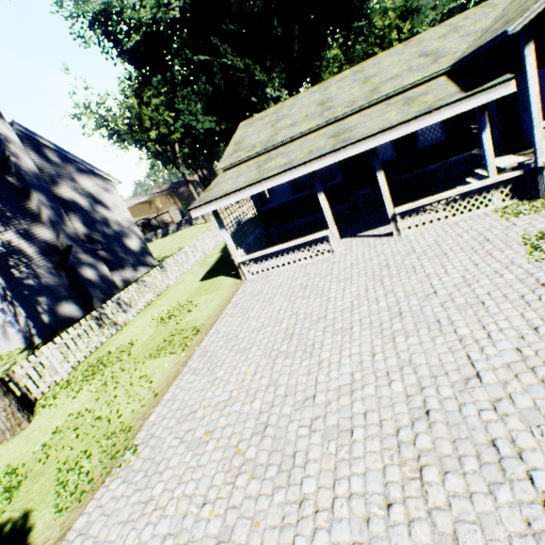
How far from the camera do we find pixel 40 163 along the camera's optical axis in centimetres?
1821

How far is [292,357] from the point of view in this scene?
6.51 metres

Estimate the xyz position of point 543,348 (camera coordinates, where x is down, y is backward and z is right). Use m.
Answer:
(1.09, -4.31, 3.91)

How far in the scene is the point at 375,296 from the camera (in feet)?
24.1

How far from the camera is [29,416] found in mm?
8594

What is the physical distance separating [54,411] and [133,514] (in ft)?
18.5

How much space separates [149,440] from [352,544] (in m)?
4.22

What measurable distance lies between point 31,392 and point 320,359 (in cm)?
1036

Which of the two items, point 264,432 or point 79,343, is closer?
point 264,432

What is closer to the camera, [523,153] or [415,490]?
[415,490]

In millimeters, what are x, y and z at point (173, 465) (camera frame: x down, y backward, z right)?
(3198, -5157, -1639)

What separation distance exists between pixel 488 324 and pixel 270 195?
1486cm

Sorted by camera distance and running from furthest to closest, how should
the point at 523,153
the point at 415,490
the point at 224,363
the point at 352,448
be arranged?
1. the point at 523,153
2. the point at 224,363
3. the point at 352,448
4. the point at 415,490

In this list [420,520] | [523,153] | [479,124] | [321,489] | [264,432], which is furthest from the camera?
[523,153]

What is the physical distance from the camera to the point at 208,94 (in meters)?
33.1

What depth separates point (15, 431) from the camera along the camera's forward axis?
818 centimetres

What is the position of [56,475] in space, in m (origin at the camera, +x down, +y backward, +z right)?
(3.96, -6.11, -4.21)

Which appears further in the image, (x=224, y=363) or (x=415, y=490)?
(x=224, y=363)

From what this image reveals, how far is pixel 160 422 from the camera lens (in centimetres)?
632

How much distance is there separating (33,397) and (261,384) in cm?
805

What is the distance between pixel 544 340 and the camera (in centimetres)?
442

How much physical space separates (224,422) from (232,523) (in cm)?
177

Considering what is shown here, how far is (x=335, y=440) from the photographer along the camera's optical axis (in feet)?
14.3
